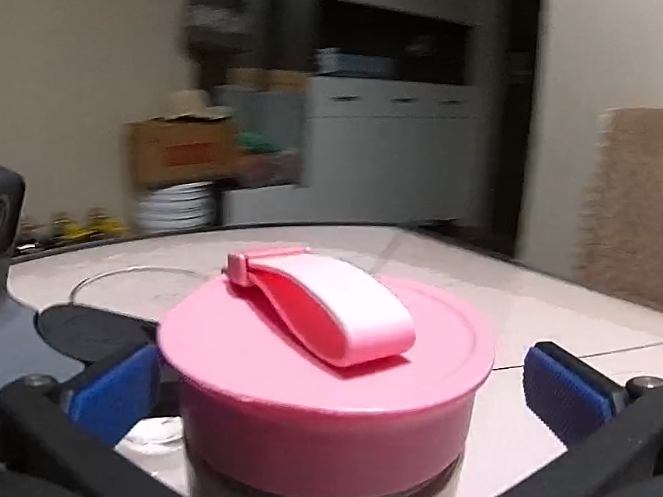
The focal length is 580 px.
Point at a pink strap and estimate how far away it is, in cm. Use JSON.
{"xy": [335, 310], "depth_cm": 11.5}
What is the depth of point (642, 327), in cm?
52.4
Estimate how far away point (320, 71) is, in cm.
262.8
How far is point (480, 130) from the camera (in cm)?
325.9
